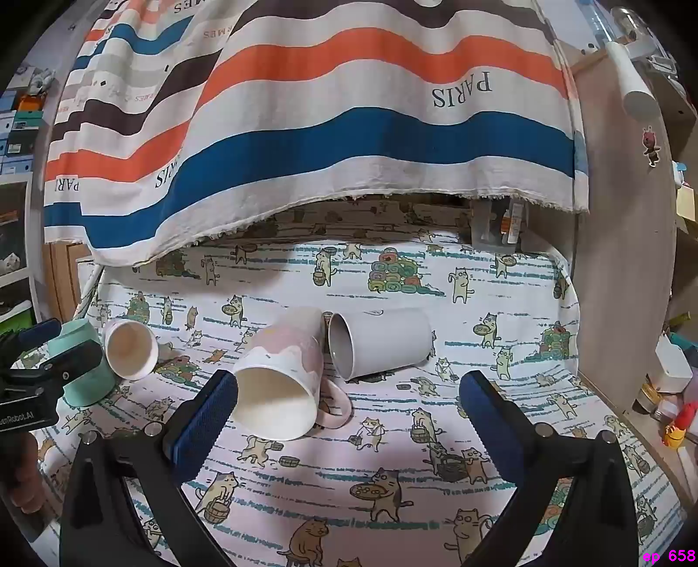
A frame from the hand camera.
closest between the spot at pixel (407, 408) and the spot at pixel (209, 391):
The spot at pixel (209, 391).
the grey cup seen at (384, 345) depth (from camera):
294mm.
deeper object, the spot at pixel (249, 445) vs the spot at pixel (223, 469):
The spot at pixel (249, 445).
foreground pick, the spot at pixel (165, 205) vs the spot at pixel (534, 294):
The spot at pixel (165, 205).
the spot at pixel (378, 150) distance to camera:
277mm.
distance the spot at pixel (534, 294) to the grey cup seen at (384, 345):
266mm.
